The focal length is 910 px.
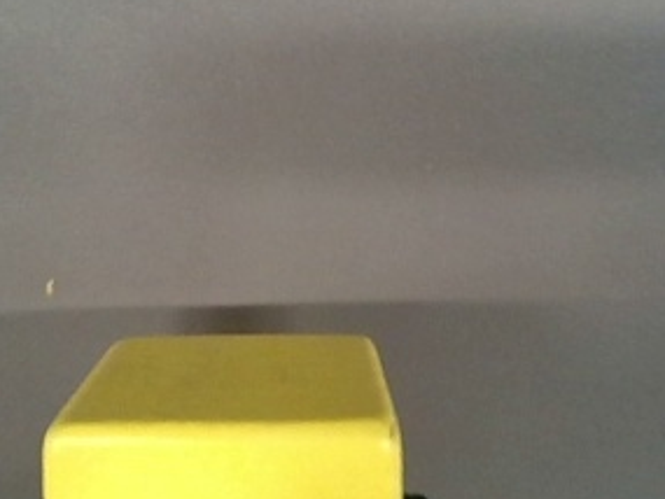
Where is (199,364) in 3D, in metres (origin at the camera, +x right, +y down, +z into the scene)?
(-0.023, 0.020, 0.157)

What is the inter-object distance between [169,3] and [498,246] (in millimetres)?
88

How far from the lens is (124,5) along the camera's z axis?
0.18 metres

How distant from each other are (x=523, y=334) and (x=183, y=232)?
0.08 m

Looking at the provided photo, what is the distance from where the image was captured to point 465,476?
22.0cm

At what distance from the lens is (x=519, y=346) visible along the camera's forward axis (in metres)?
0.21

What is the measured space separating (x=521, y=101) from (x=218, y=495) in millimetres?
109

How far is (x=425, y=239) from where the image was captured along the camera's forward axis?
0.656ft

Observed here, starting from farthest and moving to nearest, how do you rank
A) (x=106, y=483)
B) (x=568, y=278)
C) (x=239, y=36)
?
(x=568, y=278), (x=239, y=36), (x=106, y=483)

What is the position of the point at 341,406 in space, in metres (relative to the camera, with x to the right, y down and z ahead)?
(0.001, 0.023, 0.134)

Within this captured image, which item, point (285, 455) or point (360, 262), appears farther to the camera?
point (360, 262)

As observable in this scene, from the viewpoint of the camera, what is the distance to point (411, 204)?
0.647 ft

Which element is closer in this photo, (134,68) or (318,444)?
(318,444)

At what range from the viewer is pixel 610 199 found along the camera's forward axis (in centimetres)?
20.0

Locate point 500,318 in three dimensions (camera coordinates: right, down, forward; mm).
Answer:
(38, 15, 208)

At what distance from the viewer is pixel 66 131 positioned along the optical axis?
0.19m

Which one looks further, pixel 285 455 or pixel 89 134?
pixel 89 134

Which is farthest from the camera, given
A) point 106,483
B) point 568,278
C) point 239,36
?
point 568,278

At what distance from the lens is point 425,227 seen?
19.9 cm

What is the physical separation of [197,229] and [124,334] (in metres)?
0.03

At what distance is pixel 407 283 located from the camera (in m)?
0.20

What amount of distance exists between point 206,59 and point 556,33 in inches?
2.86

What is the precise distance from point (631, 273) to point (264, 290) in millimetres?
83
